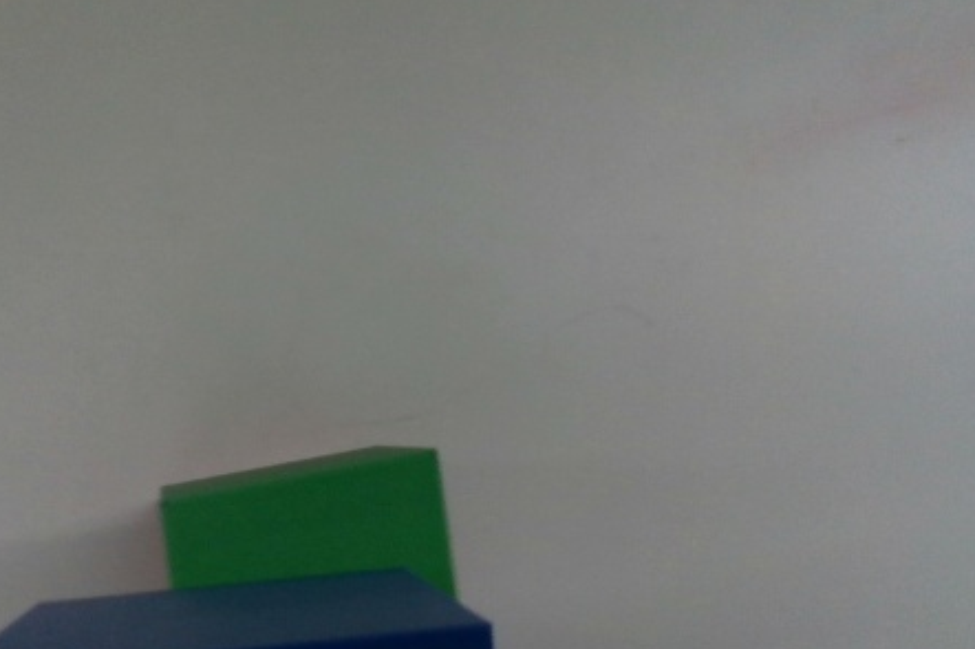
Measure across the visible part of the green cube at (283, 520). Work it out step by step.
Real size ≈ 6.4 cm
Edge pixels: (162, 520), (446, 520)
Size in pixels = 446 − 162 = 284 px
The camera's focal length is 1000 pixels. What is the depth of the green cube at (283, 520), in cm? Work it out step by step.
Depth = focal length × real size ÷ size in pixels = 1000 × 6.4 ÷ 284 = 22.5 cm
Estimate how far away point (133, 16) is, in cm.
26.4
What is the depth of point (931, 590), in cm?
27.8
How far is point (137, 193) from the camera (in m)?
0.26
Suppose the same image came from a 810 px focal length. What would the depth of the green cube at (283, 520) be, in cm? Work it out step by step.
Depth = focal length × real size ÷ size in pixels = 810 × 6.4 ÷ 284 = 18.3 cm
